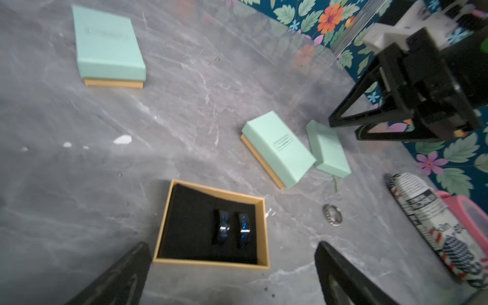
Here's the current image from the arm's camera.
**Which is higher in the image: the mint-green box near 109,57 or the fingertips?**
The mint-green box near 109,57

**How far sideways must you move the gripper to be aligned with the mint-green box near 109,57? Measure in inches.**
Left by 4 inches

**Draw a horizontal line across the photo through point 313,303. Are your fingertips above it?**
Yes

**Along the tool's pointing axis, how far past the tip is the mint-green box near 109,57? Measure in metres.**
0.11 metres

